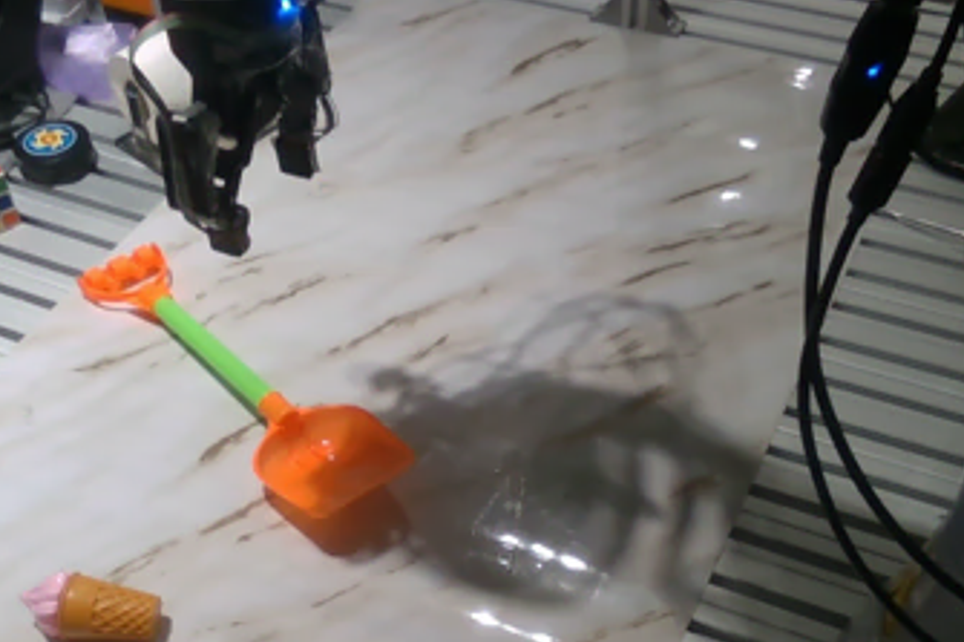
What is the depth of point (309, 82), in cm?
82.7
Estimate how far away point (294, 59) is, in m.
0.813
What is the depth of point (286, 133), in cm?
83.8
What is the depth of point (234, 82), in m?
0.737
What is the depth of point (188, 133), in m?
0.715
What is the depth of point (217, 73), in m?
0.719
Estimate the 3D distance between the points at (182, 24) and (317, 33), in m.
0.116
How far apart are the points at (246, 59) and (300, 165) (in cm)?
14.0
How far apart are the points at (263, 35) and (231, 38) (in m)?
0.017
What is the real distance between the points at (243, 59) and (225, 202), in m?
0.086
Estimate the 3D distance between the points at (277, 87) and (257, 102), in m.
0.024
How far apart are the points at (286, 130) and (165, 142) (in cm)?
12.7
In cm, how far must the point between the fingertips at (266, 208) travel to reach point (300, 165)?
4.3
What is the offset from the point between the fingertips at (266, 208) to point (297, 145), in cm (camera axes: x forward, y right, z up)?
0.9, 1.9, 4.2
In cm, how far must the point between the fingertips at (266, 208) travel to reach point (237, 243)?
4.9
